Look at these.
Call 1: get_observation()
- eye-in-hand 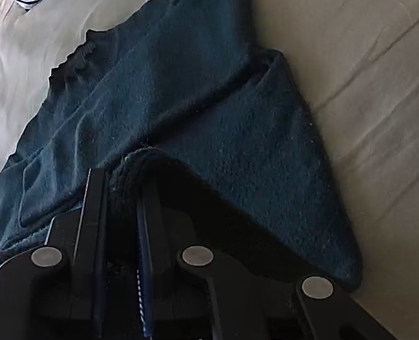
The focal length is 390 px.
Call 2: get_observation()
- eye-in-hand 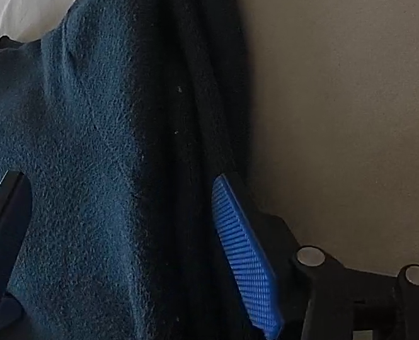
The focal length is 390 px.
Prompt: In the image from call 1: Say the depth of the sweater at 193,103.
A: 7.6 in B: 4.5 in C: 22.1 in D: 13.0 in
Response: D

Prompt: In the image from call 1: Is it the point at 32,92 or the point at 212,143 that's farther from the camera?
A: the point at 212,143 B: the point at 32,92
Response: B

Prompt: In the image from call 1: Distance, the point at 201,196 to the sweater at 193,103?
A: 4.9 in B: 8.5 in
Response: B

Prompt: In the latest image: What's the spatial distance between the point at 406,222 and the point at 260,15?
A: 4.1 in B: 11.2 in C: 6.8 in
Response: A

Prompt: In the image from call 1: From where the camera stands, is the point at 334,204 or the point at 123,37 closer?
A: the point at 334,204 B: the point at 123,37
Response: A

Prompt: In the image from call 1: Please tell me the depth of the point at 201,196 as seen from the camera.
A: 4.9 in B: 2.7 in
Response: A

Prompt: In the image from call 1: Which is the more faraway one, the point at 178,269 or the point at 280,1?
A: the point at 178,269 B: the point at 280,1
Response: B

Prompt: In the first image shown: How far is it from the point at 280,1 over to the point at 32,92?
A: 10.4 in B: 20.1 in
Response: B

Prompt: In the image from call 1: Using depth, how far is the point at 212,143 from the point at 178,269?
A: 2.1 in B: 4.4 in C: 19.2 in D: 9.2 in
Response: D

